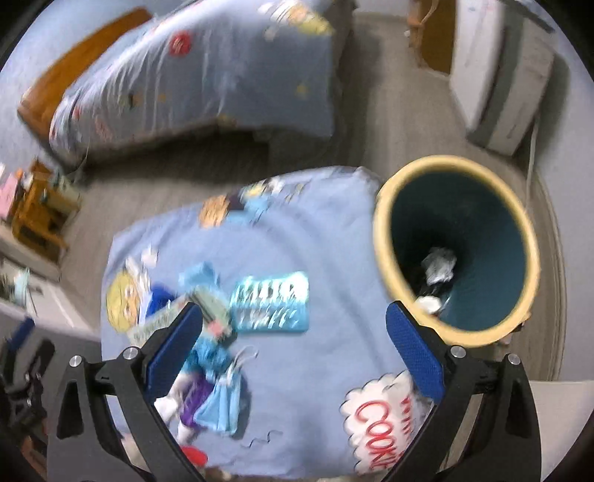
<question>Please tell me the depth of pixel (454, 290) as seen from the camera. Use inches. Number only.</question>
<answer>15.2</answer>
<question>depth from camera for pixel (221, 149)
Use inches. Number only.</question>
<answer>30.1</answer>
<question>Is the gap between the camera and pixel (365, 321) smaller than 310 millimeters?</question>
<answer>yes</answer>
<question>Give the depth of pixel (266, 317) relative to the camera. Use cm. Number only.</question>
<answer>25.7</answer>
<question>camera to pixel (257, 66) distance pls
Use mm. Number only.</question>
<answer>351</answer>
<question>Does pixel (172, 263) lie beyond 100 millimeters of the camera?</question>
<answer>yes</answer>
